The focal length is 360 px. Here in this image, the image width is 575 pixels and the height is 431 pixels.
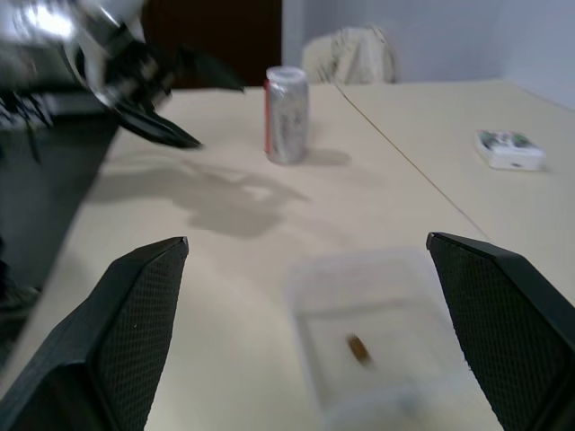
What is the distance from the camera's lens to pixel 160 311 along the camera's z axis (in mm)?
79

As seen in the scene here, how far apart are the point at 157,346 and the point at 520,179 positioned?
0.50 metres

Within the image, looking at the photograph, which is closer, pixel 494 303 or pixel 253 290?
pixel 494 303

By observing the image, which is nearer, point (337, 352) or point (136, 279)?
point (136, 279)

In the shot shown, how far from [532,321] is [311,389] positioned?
192 millimetres

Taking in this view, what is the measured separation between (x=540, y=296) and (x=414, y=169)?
41.6 cm

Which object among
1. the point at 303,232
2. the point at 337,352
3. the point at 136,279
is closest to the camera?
the point at 136,279

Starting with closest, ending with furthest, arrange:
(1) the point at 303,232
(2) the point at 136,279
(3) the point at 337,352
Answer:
(2) the point at 136,279, (3) the point at 337,352, (1) the point at 303,232

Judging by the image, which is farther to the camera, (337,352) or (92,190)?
(92,190)

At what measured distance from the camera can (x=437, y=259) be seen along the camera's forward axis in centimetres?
9.9

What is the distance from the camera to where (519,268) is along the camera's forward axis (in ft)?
0.23

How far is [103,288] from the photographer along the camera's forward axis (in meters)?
0.07

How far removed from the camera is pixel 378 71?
115.1 centimetres

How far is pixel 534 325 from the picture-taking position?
0.06m

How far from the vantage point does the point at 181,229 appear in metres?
0.36

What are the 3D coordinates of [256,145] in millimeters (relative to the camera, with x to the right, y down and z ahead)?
(-37, -97, 496)

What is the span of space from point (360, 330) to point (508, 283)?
20.8 cm

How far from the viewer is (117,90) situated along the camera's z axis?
0.28 metres

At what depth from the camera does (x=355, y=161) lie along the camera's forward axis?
0.47 meters

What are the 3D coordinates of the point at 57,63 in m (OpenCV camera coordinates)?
(-0.191, -0.129, 0.297)

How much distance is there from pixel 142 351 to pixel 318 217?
1.022 feet

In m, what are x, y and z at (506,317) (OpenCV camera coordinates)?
(0.044, 0.020, 0.069)
